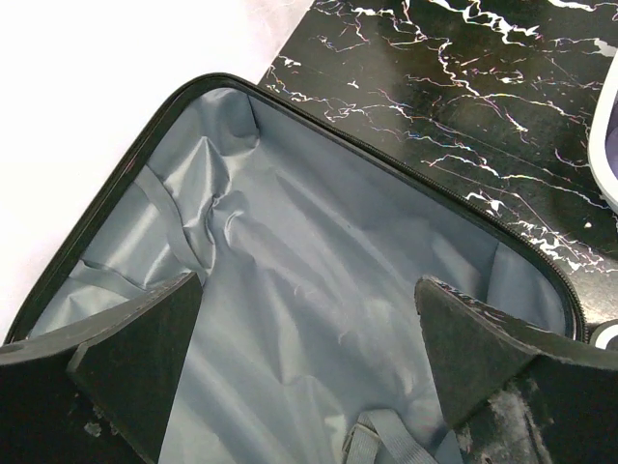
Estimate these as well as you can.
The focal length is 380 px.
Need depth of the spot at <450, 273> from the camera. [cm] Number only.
32.7

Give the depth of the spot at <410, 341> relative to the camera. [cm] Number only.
33.0

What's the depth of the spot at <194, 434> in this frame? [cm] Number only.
38.9

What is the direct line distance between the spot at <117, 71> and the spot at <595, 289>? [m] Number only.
0.471

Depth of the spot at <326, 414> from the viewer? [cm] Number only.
35.4

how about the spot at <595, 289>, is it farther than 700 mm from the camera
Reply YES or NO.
NO.

